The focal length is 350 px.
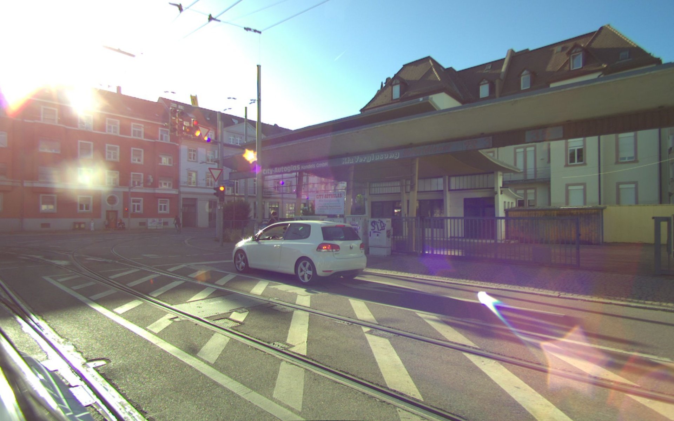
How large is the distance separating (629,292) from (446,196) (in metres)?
16.9

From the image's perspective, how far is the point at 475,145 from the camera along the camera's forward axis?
1199 cm

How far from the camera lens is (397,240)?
13.5 m

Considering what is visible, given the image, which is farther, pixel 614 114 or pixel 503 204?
pixel 503 204

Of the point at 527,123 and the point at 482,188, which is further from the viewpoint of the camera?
the point at 482,188

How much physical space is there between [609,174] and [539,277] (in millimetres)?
26215

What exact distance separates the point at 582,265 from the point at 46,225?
5125cm

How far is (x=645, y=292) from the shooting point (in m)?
7.03

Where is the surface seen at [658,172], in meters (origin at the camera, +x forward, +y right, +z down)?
(26.01, 24.25, -2.65)

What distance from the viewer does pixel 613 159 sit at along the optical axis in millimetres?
27932

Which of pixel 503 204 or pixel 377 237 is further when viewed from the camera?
pixel 503 204

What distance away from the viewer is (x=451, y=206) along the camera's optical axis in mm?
23987

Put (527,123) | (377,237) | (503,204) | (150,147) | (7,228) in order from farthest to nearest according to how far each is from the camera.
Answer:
(150,147) → (7,228) → (503,204) → (377,237) → (527,123)

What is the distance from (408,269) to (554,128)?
5.96 m

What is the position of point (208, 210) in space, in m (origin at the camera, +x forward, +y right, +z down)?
(56.90, -20.00, 0.19)

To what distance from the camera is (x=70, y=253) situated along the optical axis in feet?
49.9

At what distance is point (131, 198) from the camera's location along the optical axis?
48152mm

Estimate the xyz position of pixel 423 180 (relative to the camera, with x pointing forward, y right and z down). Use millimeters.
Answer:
(25190, 6622, -2008)

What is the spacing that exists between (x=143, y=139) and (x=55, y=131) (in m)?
10.1

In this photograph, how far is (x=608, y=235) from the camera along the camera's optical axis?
67.8 ft

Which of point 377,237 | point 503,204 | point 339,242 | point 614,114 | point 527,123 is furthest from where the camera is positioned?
point 503,204

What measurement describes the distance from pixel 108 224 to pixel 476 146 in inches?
1921

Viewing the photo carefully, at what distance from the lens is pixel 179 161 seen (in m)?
53.3
